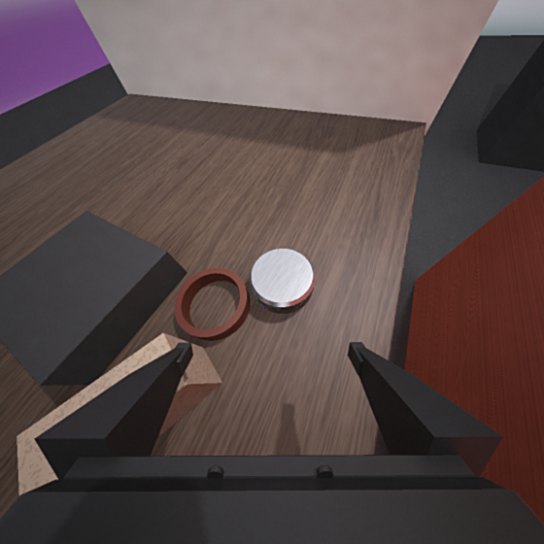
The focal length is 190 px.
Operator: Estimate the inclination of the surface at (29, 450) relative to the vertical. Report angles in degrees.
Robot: 90°
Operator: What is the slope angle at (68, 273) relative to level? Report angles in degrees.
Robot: 0°
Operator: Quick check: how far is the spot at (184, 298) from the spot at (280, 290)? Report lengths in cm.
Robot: 12.8 centimetres
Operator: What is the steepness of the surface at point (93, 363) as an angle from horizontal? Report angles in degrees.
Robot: 90°
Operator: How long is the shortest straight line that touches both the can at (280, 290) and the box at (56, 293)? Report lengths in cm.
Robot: 10.5 centimetres
